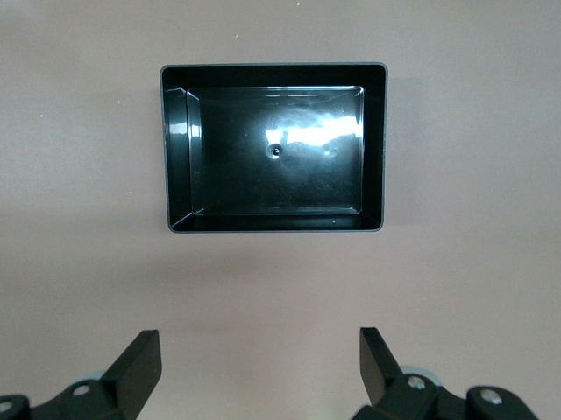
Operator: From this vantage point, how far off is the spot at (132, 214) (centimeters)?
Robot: Depth: 61.4 centimeters.
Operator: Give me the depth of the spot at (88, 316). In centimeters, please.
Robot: 64.5 centimeters, roughly.
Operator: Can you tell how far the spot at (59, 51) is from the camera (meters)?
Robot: 0.573 meters or so.
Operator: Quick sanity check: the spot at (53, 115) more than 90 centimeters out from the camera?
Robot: No
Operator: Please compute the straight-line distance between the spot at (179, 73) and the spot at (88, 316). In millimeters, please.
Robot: Just about 483 millimeters.
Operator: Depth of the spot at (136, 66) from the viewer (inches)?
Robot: Estimated at 22.6 inches.
